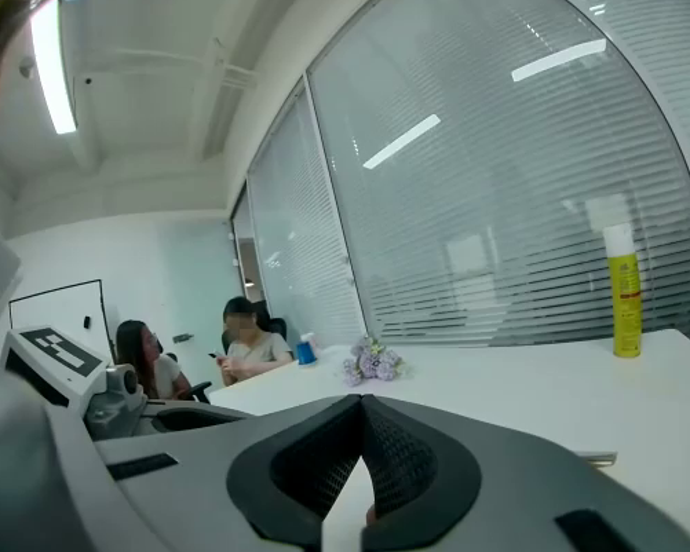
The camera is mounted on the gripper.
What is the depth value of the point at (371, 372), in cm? That's 48cm.
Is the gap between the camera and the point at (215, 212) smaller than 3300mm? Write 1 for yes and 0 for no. 1
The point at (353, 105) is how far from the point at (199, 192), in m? About 2.54m.
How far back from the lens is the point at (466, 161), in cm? I'd estimate 47cm.
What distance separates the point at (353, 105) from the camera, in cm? Looks like 74cm.
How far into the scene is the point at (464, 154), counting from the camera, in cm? I'd estimate 46cm.
